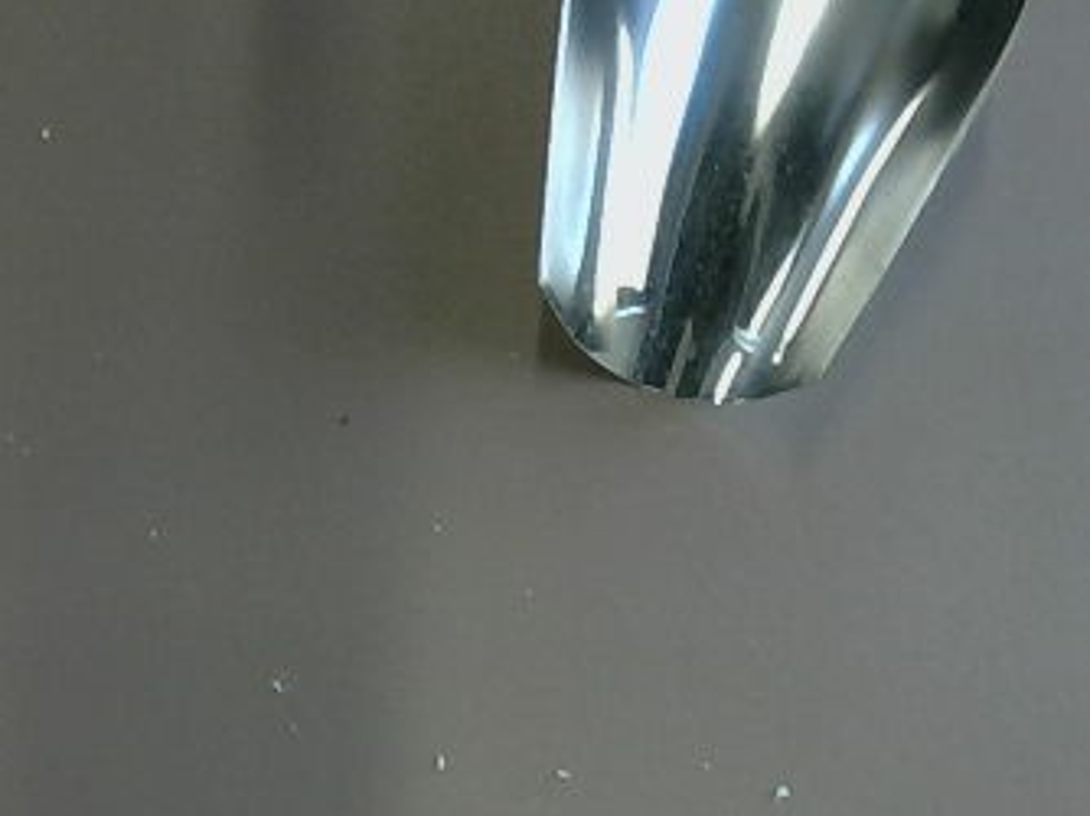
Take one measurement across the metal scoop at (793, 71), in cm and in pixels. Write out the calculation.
Actual size ≈ 9.0 cm
Edges: (563, 47), (981, 91)
Apparent size = √((981 - 563)² + (91 - 47)²) = 420 px
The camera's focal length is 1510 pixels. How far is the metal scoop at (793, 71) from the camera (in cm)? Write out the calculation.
Distance from the camera = focal length × actual size / apparent size = 1510 × 9.0 / 420 = 32.4 cm
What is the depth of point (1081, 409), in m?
0.354
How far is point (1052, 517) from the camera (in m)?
0.354
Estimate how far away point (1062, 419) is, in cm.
35.4
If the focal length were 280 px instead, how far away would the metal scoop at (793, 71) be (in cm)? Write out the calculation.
Distance from the camera = focal length × actual size / apparent size = 280 × 9.0 / 420 = 6.0 cm
